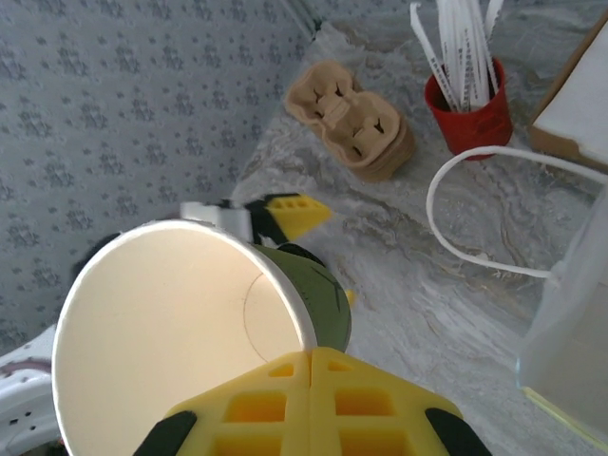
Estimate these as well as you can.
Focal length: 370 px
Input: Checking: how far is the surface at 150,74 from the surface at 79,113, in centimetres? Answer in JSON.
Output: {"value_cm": 15}
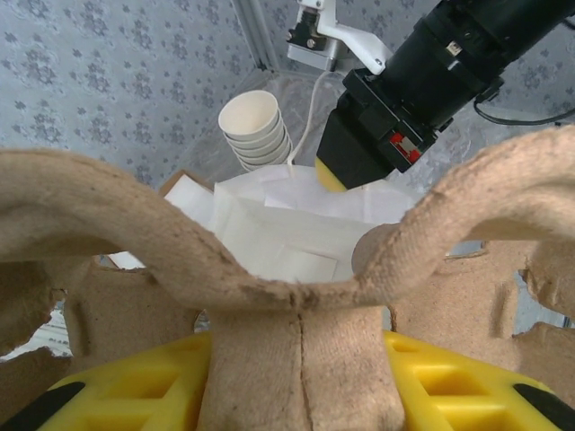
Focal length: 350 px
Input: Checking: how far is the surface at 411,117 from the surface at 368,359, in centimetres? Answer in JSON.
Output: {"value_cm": 19}
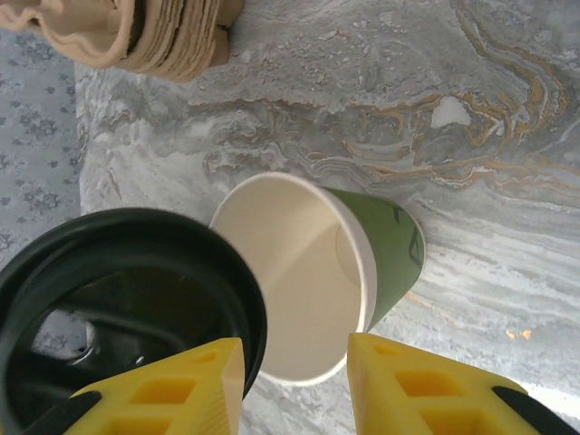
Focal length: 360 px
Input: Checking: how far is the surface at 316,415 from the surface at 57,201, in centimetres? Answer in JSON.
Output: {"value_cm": 53}
